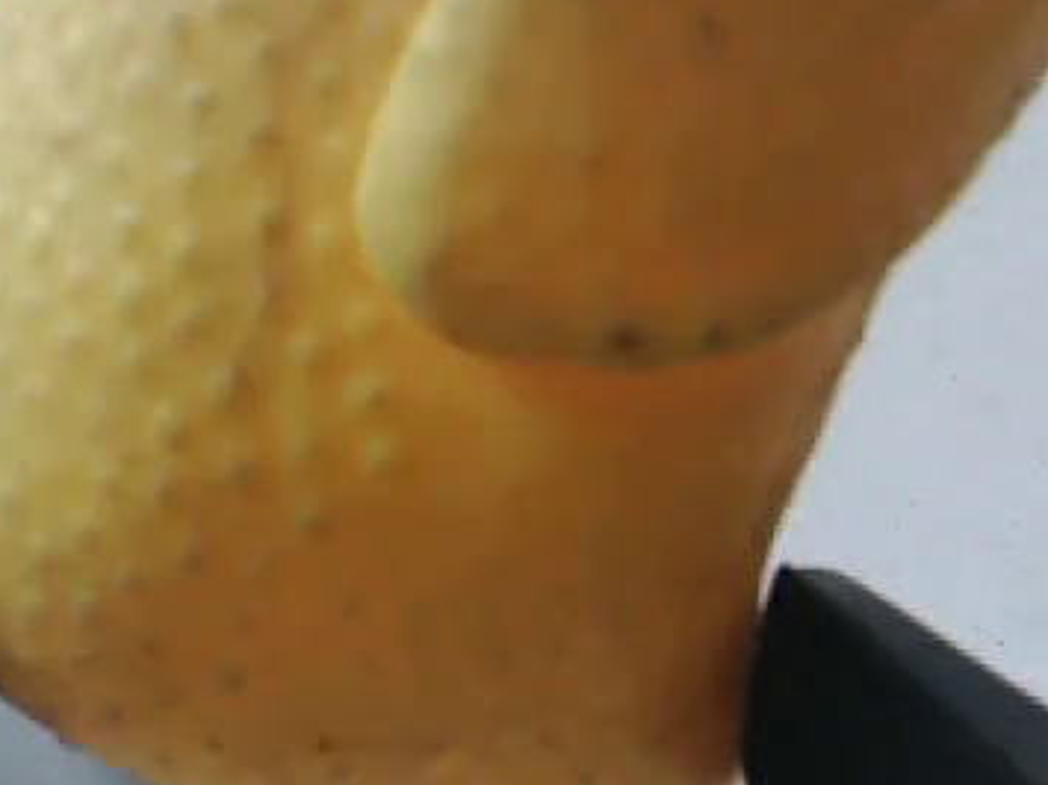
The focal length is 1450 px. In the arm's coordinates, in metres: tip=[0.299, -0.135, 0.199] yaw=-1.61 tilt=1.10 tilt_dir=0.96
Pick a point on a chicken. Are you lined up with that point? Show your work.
Chicken: at (456, 110)
Going straight down, the gripper lands at: (358, 735)
Gap right in the image ≈ 0.039 m
Gap up in the image ≈ 0.040 m
Image right, in the arm's axes = (cos(yaw), sin(yaw)) = (cos(-1.61), sin(-1.61)) = (-0.039, -0.999)
Image up, in the arm's axes = (-sin(yaw), cos(yaw)) = (0.999, -0.039)
Move = gap right × image right + gap up × image up = 0.039 × (-0.039, -0.999) + 0.040 × (0.999, -0.039) = (0.038, -0.041) m
Target = tip + move = (0.299, -0.135) + (0.038, -0.041) = (0.337, -0.176) m
Length of the move = √(0.038² + (-0.041)²) = 0.056 m
Lined up (within 0.02 m)? 0.056 ≥ 0.02, so no
